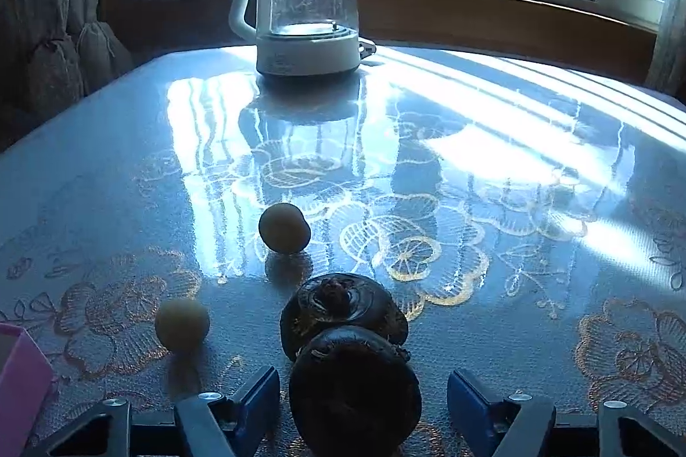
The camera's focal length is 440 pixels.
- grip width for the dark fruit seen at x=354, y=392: 4 cm
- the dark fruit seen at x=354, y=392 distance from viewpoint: 12 cm
